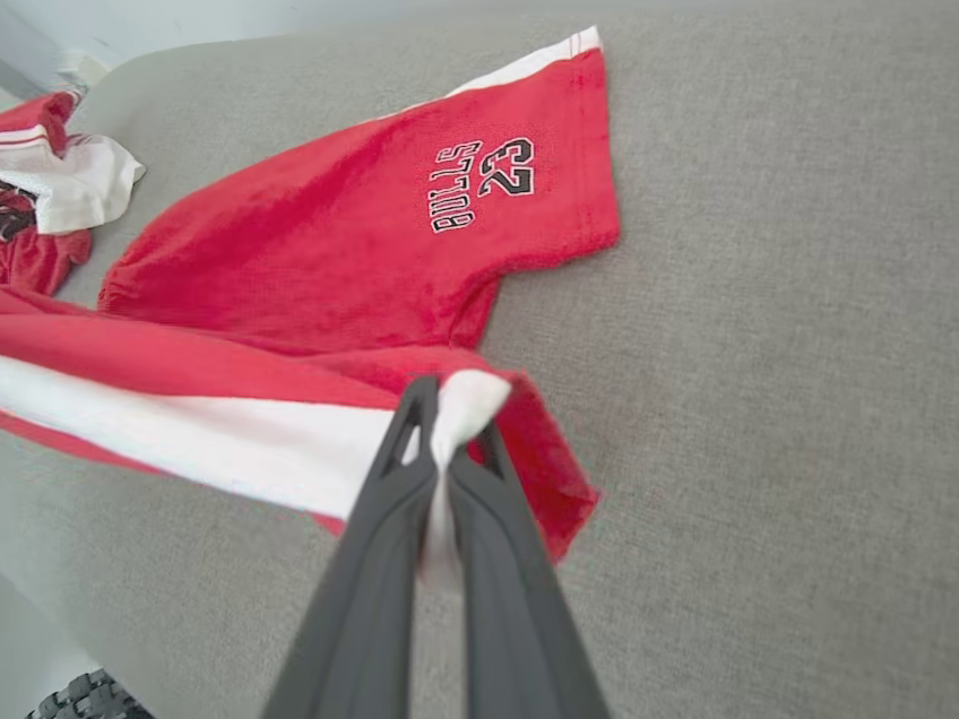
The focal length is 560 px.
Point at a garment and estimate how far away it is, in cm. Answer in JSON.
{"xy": [74, 169], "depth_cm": 41.8}
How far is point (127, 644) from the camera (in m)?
0.307
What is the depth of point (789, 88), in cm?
24.2
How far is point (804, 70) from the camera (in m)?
0.243
